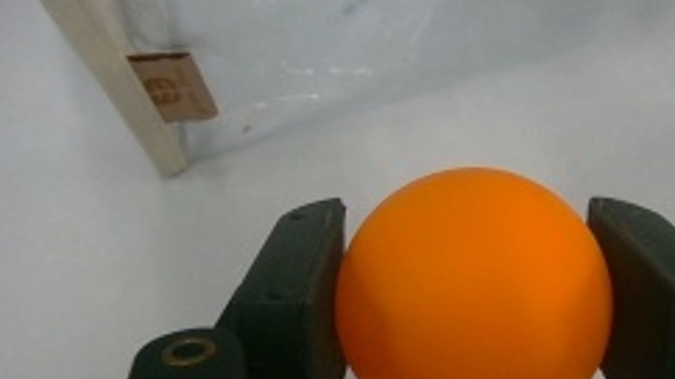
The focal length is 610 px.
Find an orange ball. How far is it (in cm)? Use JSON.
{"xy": [475, 296], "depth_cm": 8.4}
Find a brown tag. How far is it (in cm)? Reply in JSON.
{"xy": [165, 73], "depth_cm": 17.8}
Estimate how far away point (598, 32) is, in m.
0.23
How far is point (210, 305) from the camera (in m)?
0.21
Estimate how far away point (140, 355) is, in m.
0.07
